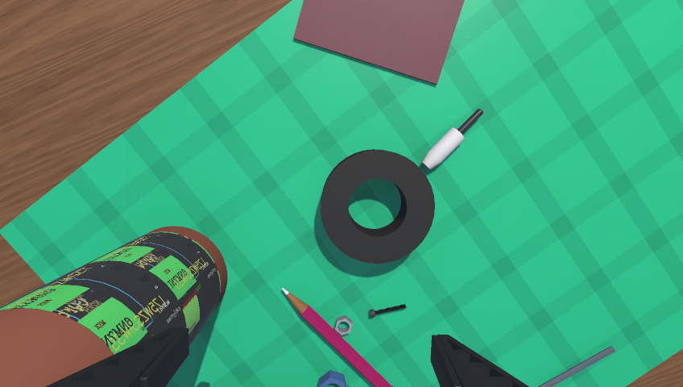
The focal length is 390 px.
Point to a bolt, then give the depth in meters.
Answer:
(387, 310), 0.239 meters

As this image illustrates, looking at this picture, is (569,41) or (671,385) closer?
(569,41)

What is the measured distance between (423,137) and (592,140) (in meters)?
0.100

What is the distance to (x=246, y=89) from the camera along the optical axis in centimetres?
22.3

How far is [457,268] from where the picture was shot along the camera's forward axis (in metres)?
0.240

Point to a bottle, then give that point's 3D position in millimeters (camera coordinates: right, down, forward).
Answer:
(111,305), at (-79, 39, 135)

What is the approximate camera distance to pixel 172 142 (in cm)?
22.6

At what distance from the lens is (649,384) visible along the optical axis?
0.255 meters

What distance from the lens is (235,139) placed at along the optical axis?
0.744 feet

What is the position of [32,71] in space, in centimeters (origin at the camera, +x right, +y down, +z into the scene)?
(-17.3, -6.8, 22.1)

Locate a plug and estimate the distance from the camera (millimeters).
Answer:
(449, 143), 220 millimeters

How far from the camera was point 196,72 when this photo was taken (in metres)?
0.223

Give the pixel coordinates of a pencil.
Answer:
[337,342]

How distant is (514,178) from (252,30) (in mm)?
174

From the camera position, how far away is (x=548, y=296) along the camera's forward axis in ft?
0.800

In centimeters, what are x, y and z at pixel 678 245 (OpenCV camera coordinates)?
(20.7, 3.2, 24.1)

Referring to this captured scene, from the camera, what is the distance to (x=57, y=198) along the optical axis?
229mm

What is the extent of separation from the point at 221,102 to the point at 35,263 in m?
0.147

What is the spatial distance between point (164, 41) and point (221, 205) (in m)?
0.097

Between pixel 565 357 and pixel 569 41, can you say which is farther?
pixel 565 357
